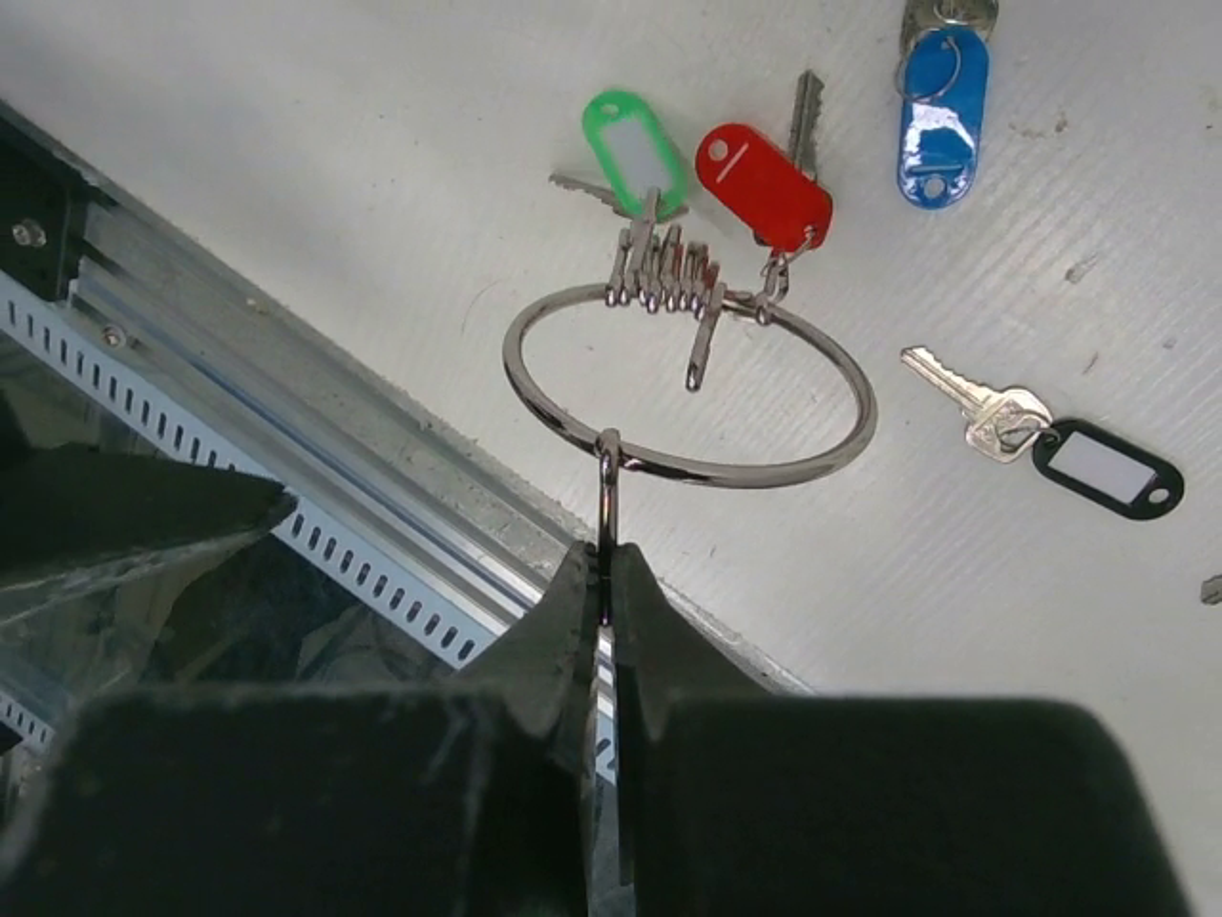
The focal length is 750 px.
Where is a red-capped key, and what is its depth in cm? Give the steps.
Location: (745, 170)
Edge pixels: (707, 136), (822, 242)
Size in pixels = √((822 − 707)² + (242 − 136)²) = 156 px
Real size ≈ 4.8 cm
Distance from the camera = focal length × real size / size in pixels = 750 × 4.8 / 156 = 23.1 cm
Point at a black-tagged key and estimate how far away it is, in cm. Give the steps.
Location: (1079, 457)
Edge pixels: (1041, 437), (1177, 505)
Size in pixels = √((1177 − 1041)² + (505 − 437)²) = 152 px
Real size ≈ 4.9 cm
Distance from the camera = focal length × real size / size in pixels = 750 × 4.9 / 152 = 24.2 cm
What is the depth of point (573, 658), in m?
0.086
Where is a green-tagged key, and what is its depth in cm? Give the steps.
Location: (634, 151)
Edge pixels: (601, 93), (667, 212)
Size in pixels = √((667 − 601)² + (212 − 93)²) = 136 px
Real size ≈ 4.3 cm
Distance from the camera = focal length × real size / size in pixels = 750 × 4.3 / 136 = 23.7 cm
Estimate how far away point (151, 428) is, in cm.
39.1
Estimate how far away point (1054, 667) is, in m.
0.281
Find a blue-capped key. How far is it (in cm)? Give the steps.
Location: (944, 75)
Edge pixels: (902, 118), (982, 118)
Size in pixels = 982 − 902 = 80 px
Real size ≈ 2.2 cm
Distance from the camera = focal length × real size / size in pixels = 750 × 2.2 / 80 = 20.6 cm
